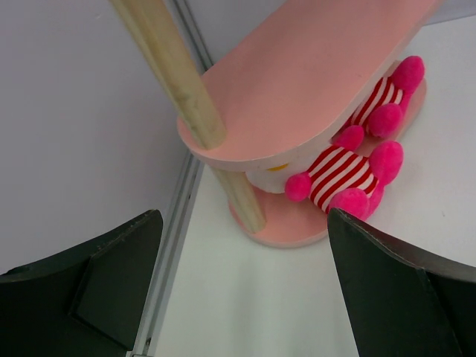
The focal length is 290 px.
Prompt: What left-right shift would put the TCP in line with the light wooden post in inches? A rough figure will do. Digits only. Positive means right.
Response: -2

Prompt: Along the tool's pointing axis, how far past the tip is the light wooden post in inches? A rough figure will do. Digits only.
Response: 4

